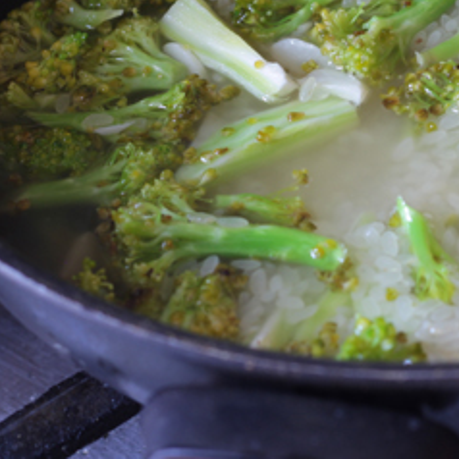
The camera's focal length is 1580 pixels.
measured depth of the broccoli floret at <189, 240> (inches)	14.3
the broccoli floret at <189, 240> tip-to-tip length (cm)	5.4
